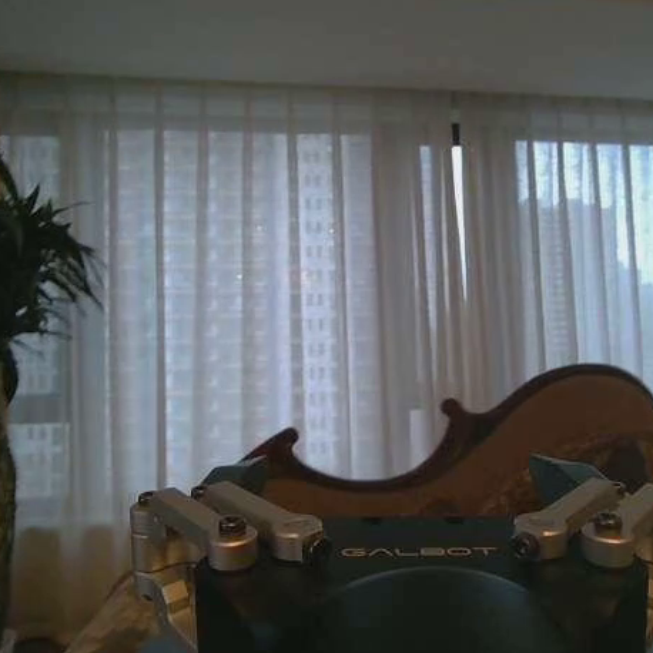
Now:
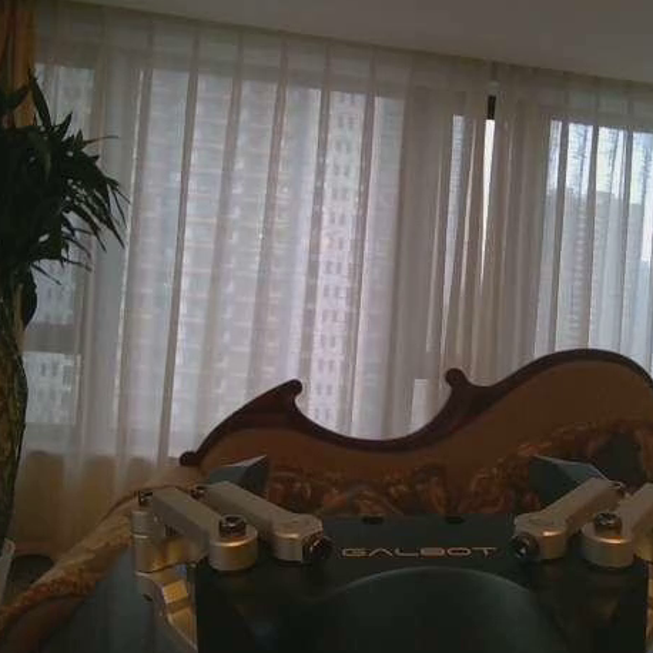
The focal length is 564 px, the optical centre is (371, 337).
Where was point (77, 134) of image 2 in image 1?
[47, 204]
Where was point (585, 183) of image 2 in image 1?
[555, 198]
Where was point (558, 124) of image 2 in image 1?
[522, 144]
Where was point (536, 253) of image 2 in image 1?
[517, 271]
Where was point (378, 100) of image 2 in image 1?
[344, 137]
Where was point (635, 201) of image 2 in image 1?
[606, 211]
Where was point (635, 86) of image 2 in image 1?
[592, 100]
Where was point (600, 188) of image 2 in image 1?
[571, 202]
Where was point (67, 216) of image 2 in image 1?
[44, 286]
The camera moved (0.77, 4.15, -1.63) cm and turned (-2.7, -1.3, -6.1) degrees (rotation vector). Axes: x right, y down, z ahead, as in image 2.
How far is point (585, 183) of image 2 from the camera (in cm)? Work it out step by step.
Same point in image 1: (555, 198)
Lens distortion: small
Without the rotation = (555, 198) rotated by (2.7, 1.3, 6.1) degrees = (587, 190)
Shift in y = 190 - 183 = 7 px, too small to triangulate
Estimated depth ~ 266.7 cm
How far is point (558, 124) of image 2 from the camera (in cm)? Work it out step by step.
Same point in image 1: (522, 144)
Lens distortion: small
Without the rotation = (522, 144) rotated by (2.7, 1.3, 6.1) degrees = (560, 131)
Shift in y = 131 - 124 = 7 px, too small to triangulate
Estimated depth ~ 265.5 cm
